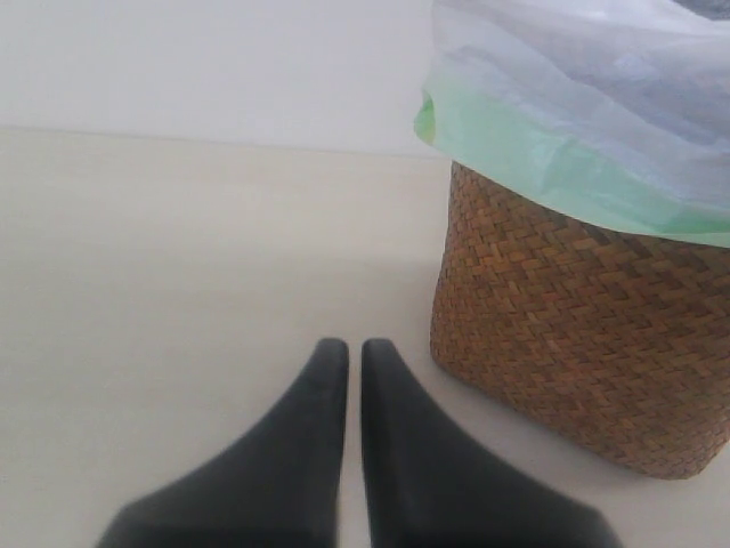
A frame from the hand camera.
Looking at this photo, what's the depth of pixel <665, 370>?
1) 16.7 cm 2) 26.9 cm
2)

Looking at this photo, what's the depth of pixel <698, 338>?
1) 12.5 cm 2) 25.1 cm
2)

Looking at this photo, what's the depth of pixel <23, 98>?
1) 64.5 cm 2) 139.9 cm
1)

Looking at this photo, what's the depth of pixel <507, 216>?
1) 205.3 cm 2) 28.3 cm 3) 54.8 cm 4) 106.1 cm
2)

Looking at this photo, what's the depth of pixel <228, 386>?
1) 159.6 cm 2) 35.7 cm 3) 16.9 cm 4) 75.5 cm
2)

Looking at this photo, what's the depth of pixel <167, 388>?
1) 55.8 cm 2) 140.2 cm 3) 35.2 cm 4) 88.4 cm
3)

